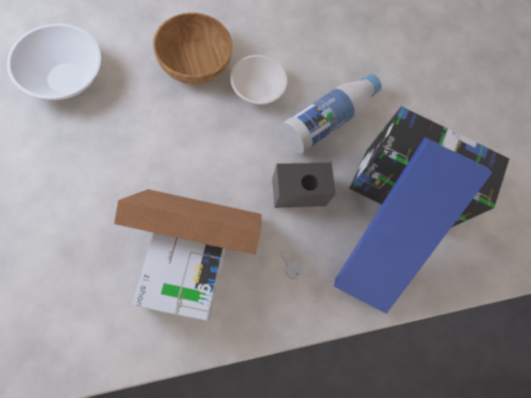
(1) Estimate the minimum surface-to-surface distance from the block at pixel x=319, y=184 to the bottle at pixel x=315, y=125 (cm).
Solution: 2.8 centimetres
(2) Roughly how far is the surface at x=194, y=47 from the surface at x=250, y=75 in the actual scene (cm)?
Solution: 9.5 centimetres
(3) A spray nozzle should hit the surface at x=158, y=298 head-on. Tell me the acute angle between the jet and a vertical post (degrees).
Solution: 0 deg
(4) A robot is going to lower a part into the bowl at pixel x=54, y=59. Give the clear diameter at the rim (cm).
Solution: 11.0 centimetres
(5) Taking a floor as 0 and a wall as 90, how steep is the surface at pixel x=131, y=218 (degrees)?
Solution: 27 deg
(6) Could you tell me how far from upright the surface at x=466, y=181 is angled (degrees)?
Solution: 46 deg
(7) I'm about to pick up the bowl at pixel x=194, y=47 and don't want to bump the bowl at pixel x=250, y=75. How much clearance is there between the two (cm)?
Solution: 0.8 centimetres
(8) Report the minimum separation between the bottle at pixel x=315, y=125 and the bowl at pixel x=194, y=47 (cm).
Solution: 11.2 centimetres
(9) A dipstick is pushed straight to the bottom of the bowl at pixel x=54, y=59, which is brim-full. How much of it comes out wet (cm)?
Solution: 4.0 centimetres
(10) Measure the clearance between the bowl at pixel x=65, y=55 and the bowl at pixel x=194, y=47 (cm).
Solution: 7.0 centimetres
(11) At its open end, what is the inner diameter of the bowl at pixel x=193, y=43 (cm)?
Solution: 10.3 centimetres
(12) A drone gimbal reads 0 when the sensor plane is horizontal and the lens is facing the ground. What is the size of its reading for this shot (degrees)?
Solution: 19 deg
